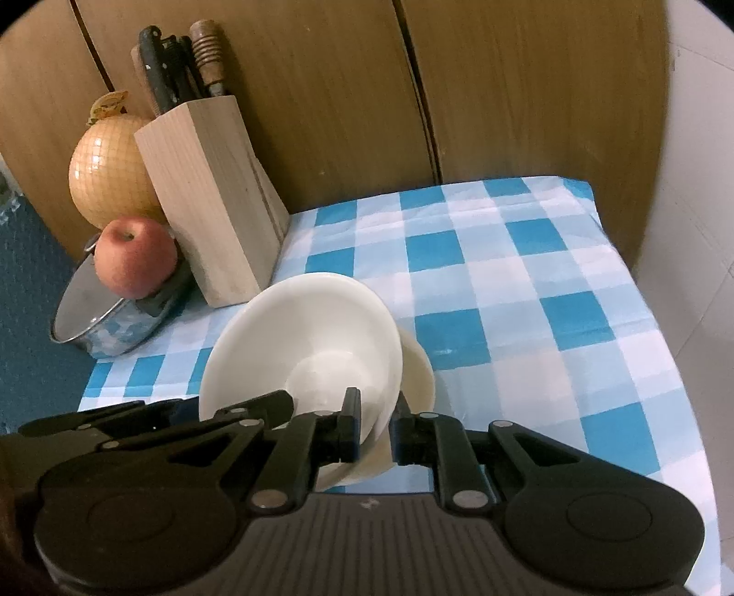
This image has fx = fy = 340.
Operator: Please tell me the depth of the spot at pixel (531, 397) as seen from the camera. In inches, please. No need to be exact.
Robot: around 9in
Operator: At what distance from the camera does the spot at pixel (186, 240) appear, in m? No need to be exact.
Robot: around 0.31m
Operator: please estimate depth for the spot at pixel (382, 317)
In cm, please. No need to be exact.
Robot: around 14cm
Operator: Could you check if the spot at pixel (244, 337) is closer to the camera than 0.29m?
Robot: yes
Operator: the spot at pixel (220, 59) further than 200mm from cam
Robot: yes
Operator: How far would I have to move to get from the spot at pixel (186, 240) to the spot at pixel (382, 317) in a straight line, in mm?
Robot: around 275mm
